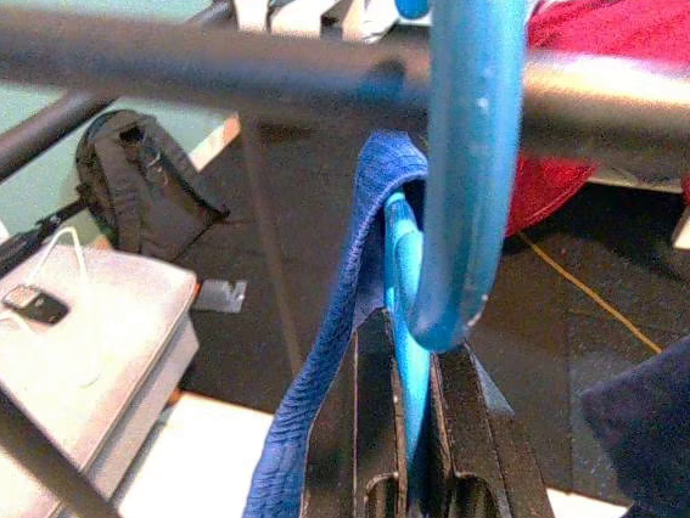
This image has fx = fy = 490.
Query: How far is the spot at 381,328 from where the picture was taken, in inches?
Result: about 3.3 in
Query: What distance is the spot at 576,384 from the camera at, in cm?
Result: about 109.6 cm
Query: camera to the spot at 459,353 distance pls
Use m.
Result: about 0.080 m
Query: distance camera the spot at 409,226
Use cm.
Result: about 9.5 cm
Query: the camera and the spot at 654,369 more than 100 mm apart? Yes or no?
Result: yes
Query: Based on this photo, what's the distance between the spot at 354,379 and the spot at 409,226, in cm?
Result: about 3.3 cm
